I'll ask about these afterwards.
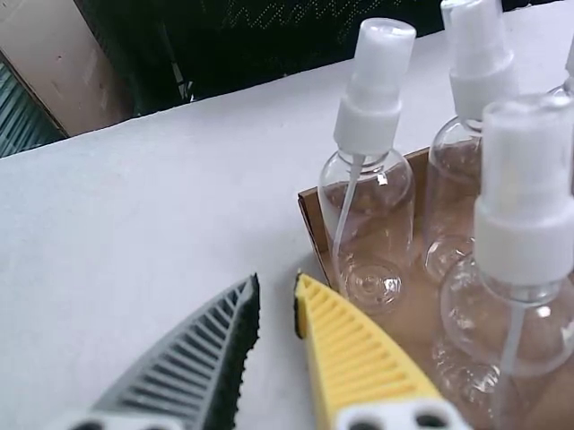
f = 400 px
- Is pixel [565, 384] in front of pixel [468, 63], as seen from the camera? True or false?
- False.
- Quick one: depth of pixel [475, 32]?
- ~5.4 inches.
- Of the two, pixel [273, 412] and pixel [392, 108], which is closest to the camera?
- Pixel [392, 108].
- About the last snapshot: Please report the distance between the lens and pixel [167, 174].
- ~13.5 inches.
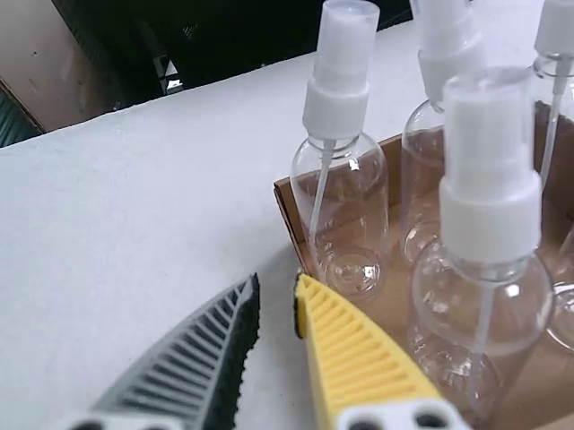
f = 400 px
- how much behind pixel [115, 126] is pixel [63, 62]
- ~24.2 inches.
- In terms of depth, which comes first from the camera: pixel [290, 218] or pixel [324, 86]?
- Pixel [324, 86].
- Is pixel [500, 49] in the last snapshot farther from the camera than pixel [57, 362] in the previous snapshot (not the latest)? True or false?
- True.
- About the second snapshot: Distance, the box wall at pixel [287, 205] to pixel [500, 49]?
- ~9.8 inches.
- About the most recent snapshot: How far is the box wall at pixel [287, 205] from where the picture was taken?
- ~8.9 inches.
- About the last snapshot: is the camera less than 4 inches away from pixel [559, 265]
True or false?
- False.
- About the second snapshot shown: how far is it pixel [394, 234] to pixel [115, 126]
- ~11.2 inches.
